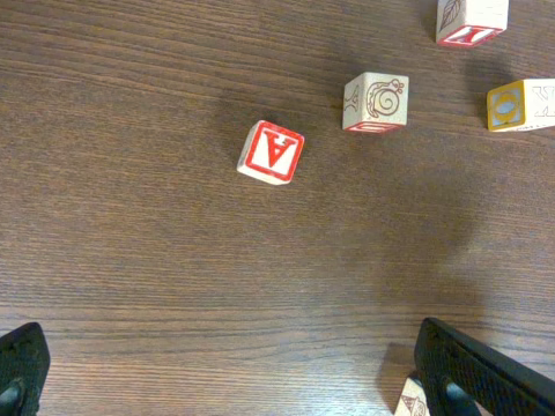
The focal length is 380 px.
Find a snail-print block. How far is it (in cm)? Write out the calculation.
Pixel: (376, 93)
Edge pixels: (344, 101), (407, 104)
Size in the image = √((407 - 344)² + (104 - 101)²) = 63 px
Physical size ≈ 3.8 cm
Depth = focal length · physical size / size in the image = 380 · 3.8 / 63 = 22.9 cm
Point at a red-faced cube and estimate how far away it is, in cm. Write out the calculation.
Pixel: (273, 148)
Edge pixels: (245, 144), (296, 162)
Size in the image = √((296 - 245)² + (162 - 144)²) = 54 px
Physical size ≈ 3.3 cm
Depth = focal length · physical size / size in the image = 380 · 3.3 / 54 = 23.2 cm
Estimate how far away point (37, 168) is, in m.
0.236
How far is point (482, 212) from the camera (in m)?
0.278
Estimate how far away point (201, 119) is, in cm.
25.0
